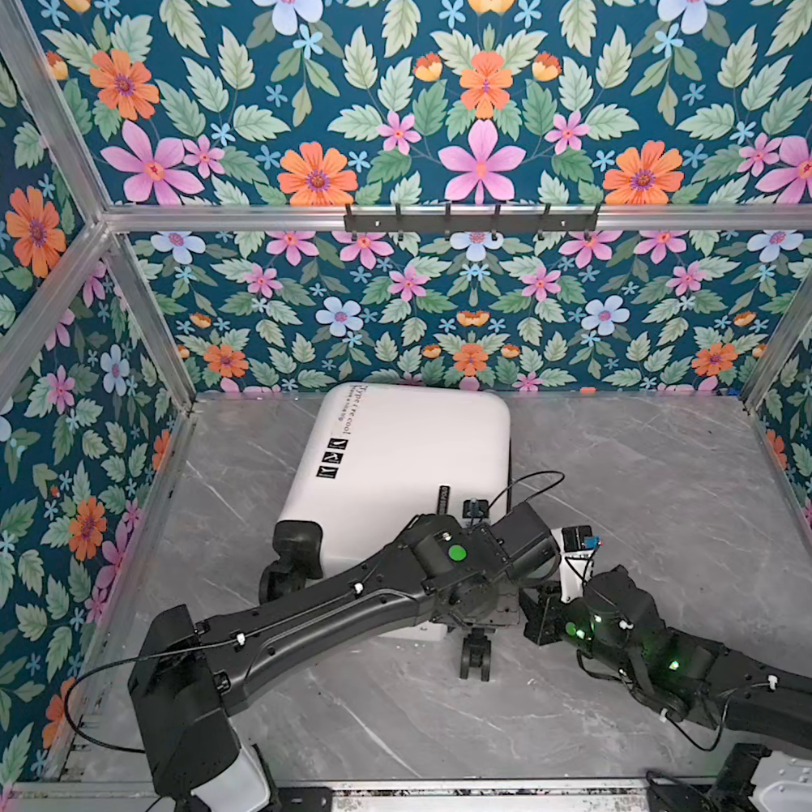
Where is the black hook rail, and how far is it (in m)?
(399, 224), 0.935 m
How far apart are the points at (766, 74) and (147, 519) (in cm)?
120.2
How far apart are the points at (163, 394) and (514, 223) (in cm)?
76.8
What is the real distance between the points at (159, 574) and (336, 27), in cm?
84.0
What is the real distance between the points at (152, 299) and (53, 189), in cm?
24.2
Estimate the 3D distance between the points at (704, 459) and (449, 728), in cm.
67.9
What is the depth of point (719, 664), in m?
0.59
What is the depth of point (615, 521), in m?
1.04
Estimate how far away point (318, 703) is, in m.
0.85
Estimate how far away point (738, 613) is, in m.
0.93
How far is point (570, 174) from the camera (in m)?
0.91
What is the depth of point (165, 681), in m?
0.47
